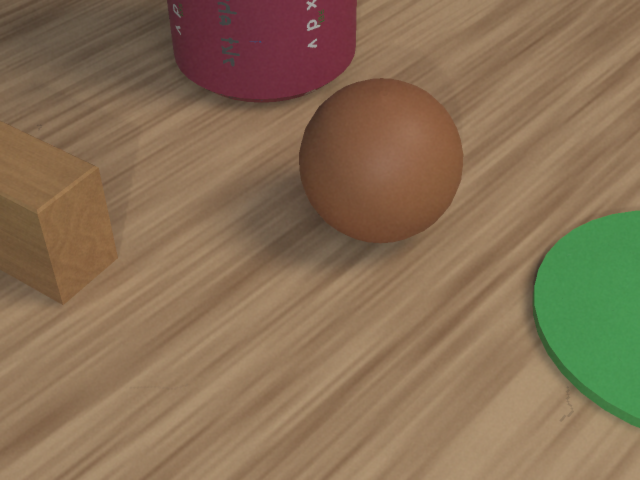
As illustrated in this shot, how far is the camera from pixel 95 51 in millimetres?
423

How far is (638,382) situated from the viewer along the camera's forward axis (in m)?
0.285

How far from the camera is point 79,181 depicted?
0.972 feet

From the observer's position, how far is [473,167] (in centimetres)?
36.3

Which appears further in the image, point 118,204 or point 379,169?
point 118,204

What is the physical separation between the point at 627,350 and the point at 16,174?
19.4 cm

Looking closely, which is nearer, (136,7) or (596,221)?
(596,221)

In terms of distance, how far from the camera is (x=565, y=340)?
0.297 m

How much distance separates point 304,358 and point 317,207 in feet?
0.166

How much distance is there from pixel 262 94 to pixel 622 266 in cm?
15.4

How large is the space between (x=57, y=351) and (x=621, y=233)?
0.625 ft

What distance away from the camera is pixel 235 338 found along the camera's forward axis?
30.4 centimetres

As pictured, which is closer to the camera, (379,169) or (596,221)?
(379,169)

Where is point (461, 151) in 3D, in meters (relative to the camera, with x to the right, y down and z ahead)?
(0.046, -0.029, 0.315)

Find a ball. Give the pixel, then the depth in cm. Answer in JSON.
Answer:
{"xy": [381, 160], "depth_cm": 29.6}

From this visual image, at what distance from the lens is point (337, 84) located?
40.3 centimetres

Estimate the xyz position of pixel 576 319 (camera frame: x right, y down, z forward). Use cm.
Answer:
(8.0, 2.5, 30.3)

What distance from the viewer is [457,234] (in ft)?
1.106
